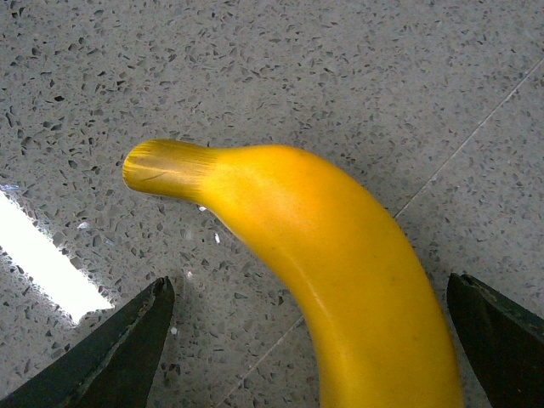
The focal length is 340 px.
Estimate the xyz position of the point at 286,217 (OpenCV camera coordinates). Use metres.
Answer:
(0.004, 0.002, 0.087)

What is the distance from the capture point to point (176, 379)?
104 mm

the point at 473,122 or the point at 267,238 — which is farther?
the point at 473,122

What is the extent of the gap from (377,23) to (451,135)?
55 mm

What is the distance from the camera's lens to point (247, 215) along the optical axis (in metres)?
0.09

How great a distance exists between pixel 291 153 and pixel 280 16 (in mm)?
69

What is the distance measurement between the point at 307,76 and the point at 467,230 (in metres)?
0.09

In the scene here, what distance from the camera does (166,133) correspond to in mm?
115

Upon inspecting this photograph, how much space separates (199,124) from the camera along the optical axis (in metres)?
0.12

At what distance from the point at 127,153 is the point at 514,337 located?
0.387ft

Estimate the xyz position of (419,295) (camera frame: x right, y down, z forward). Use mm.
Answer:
(38, 22, 86)

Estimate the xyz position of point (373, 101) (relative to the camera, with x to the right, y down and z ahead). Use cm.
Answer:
(3.9, -4.2, 13.2)

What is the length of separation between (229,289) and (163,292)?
2.4 cm

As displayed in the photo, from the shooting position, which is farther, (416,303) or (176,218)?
(176,218)

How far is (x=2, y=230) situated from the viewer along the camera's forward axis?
101 millimetres

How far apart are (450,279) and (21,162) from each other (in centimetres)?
13.8

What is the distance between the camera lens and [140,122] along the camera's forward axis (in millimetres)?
113

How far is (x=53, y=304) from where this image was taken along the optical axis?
101 millimetres

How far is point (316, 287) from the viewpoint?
0.08 meters

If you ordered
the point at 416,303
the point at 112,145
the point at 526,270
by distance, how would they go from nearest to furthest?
the point at 416,303 → the point at 112,145 → the point at 526,270

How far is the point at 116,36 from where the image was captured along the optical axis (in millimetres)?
117

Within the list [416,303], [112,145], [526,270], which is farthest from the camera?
[526,270]

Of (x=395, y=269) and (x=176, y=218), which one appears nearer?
(x=395, y=269)
